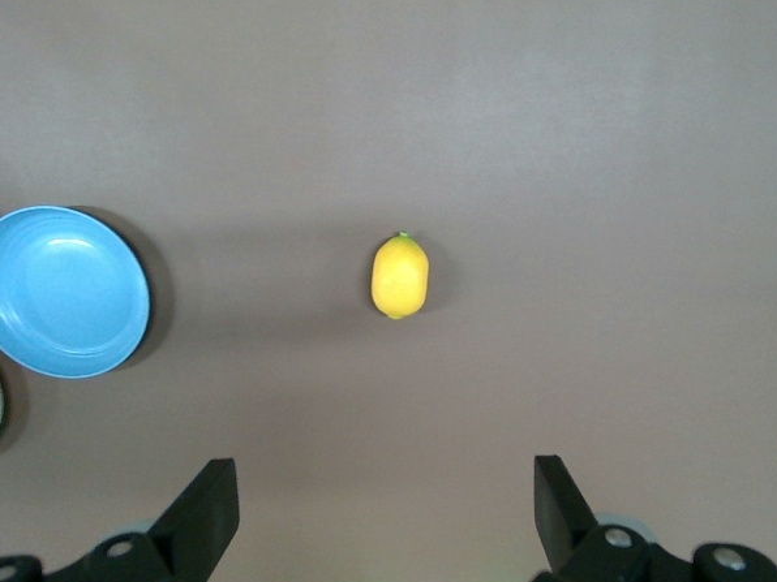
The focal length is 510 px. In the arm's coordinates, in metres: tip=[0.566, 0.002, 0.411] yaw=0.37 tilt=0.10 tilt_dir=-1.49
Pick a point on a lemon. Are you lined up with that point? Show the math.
Lemon: at (400, 262)
Spot straight below the gripper: (415, 266)
Offset right in the picture ~ -0.015 m
Offset up in the picture ~ 0.004 m
Picture right, in the arm's axes = (cos(yaw), sin(yaw)) = (cos(0.37), sin(0.37)) = (0.932, 0.362)
Picture up, in the arm's axes = (-sin(yaw), cos(yaw)) = (-0.362, 0.932)
Move = offset right * picture right + offset up * picture up = -0.015 * (0.932, 0.362) + 0.004 * (-0.362, 0.932) = (-0.015, -0.002) m
Target = tip + move = (0.566, 0.002) + (-0.015, -0.002) = (0.551, 0.000) m
Distance to move = sqrt((-0.015)**2 + (-0.002)**2) = 0.015 m
Lined up (within 0.02 m)? 0.015 < 0.02, so yes
